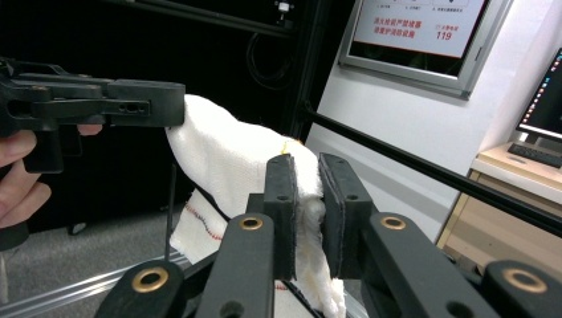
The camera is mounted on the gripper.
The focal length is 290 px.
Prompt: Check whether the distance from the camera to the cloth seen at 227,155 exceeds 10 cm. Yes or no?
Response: Yes

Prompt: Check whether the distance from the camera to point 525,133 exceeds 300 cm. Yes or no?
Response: No

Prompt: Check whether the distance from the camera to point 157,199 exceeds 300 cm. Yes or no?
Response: No

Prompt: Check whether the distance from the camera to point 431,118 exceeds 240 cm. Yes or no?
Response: No

